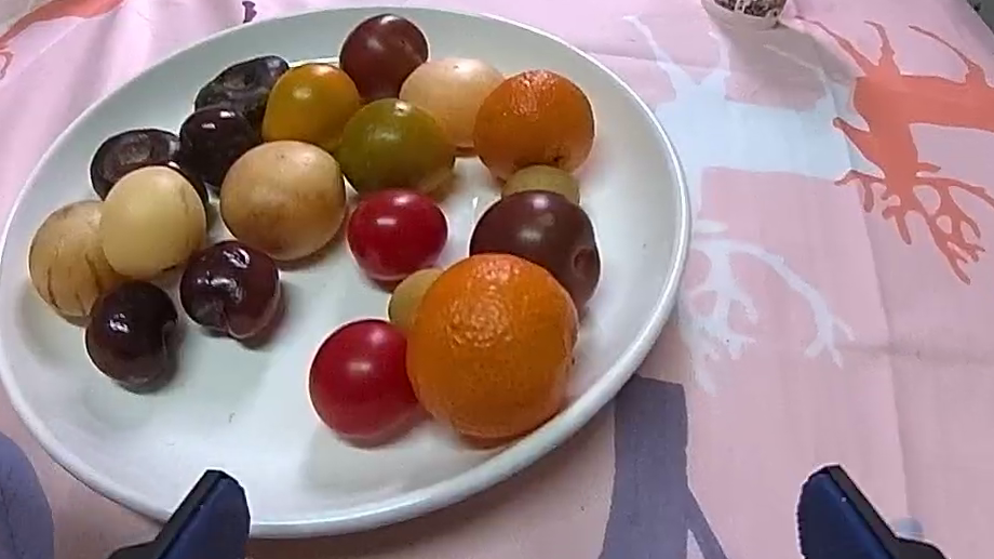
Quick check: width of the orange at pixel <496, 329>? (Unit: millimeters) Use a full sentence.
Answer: The orange at pixel <496, 329> measures 40 mm across.
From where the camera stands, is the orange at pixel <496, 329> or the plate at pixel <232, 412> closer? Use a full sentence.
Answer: The nearer to the camera, of the orange at pixel <496, 329> and the plate at pixel <232, 412>, is the orange.
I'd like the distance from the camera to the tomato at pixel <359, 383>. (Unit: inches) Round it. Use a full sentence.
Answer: The estimated depth of the tomato at pixel <359, 383> from the camera is 7 in.
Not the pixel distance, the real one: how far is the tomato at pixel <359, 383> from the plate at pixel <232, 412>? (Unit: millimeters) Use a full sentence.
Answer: The direct distance between the tomato at pixel <359, 383> and the plate at pixel <232, 412> works out to 51 mm.
